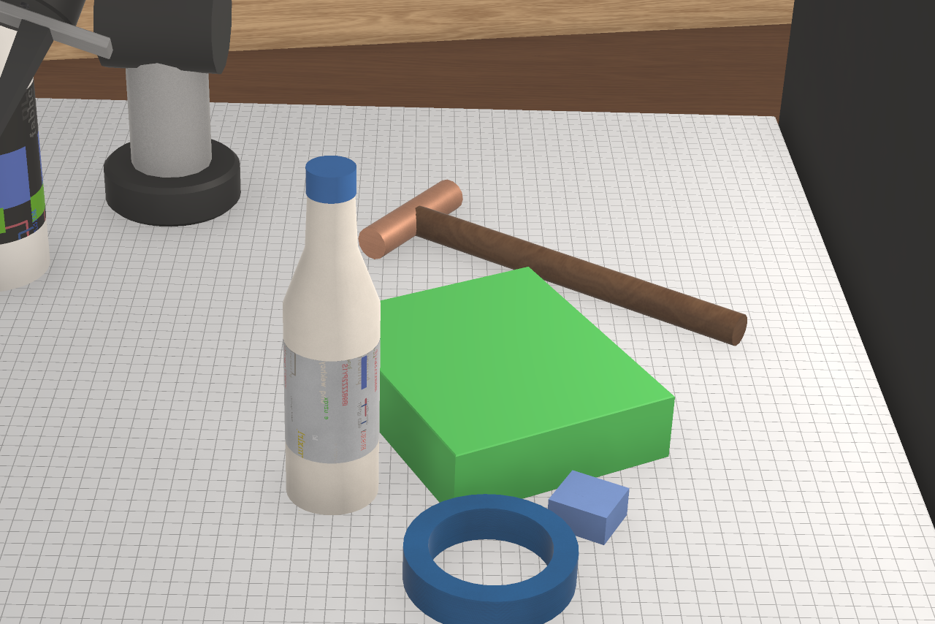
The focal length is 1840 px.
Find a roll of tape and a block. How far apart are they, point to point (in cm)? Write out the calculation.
Roll of tape: pixel (492, 524), depth ≈ 115.0 cm
Block: pixel (590, 505), depth ≈ 115.4 cm
Difference in the image plane ≈ 6.2 cm
Depth difference = 115.4 − 115.0 = 0.4 cm
Distance = √(difference in the image plane² + depth difference²) = √(6.2² + 0.4²) = 6.2 cm
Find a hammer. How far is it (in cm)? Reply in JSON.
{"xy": [545, 261], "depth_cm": 143.0}
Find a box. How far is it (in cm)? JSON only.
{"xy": [511, 390], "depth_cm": 121.5}
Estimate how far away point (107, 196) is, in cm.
152.2
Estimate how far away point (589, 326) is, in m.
1.290
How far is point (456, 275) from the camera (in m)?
1.450
